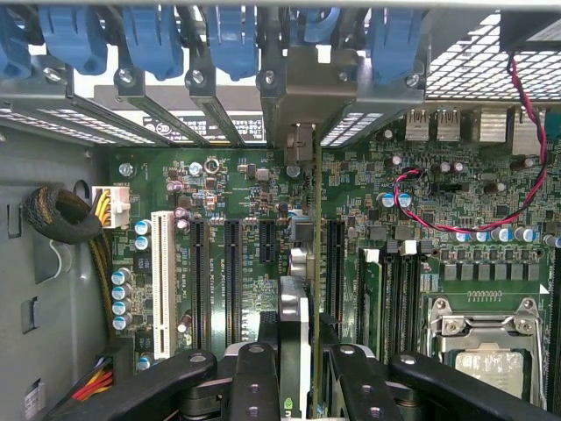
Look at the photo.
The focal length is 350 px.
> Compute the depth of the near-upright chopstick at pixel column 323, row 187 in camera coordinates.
No near-upright chopstick visible
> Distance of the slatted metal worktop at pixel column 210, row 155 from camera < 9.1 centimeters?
No slatted metal worktop visible
